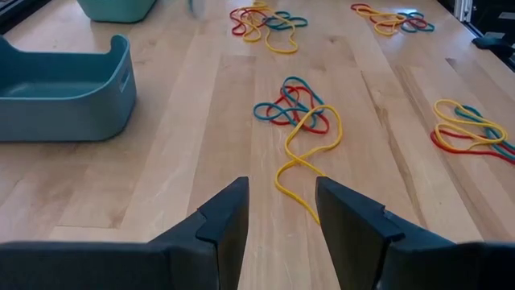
**Question:** Which side should I shove the teal basket at (113, 13) from, left or right, so it slides out of the frame across the closer side edge?
**Answer:** right

**Question:** Suppose the image is mirrored across its vertical midline. Is the blue basket at (68, 91) then left or right of centre?
**Answer:** right

